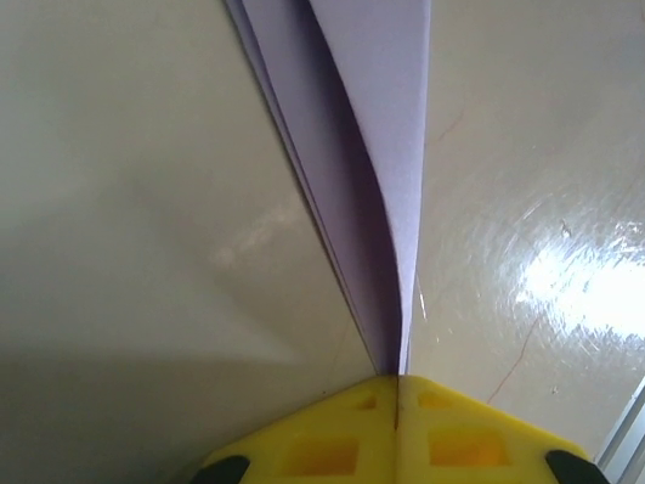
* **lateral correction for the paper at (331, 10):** Left
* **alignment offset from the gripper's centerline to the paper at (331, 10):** Left 10 mm, then up 70 mm
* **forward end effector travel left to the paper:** 8 mm
